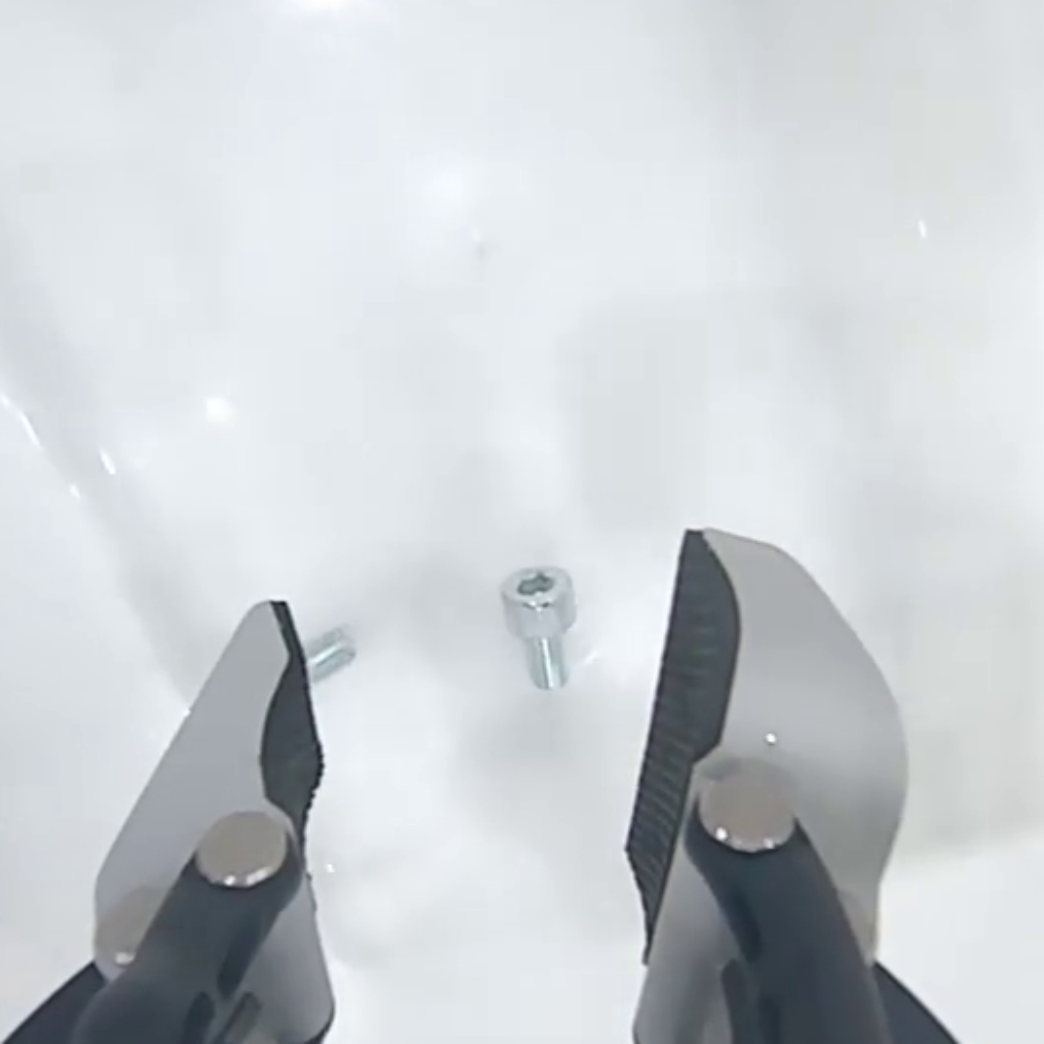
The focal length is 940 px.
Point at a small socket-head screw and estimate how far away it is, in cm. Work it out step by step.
Pixel: (535, 625)
Opposite edges: (536, 567), (546, 690)
Span in pixels = sqrt((546 - 536)^2 + (690 - 567)^2) = 123 px
True span: about 2.4 cm
Distance = focal length * true span / span in pixels = 940 * 2.4 / 123 = 18.3 cm
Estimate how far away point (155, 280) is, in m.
0.159
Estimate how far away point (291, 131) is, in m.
0.147
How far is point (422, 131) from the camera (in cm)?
14.5
